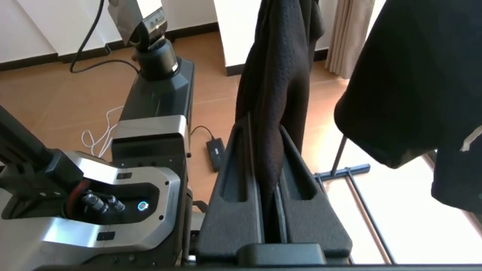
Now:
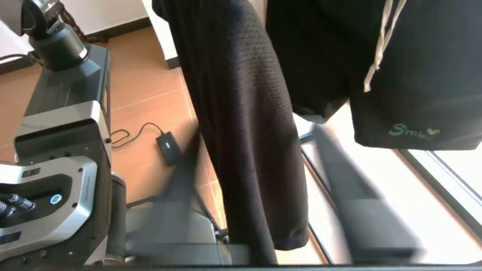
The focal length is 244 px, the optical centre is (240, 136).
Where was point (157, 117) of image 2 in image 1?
[209, 122]
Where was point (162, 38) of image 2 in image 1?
[226, 45]
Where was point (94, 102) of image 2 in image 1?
[181, 117]
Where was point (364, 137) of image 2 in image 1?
[445, 195]
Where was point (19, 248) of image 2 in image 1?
[112, 248]
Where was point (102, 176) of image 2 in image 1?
[183, 192]
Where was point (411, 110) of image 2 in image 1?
out of view
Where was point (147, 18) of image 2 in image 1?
[216, 23]
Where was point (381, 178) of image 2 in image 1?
[441, 230]
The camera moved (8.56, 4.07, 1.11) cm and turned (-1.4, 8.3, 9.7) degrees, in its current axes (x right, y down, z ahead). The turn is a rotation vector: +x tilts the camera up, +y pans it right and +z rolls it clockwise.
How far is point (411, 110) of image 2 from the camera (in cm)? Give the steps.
In image 1: out of view, so can't triangulate
Depth by eye ≈ 48.9 cm
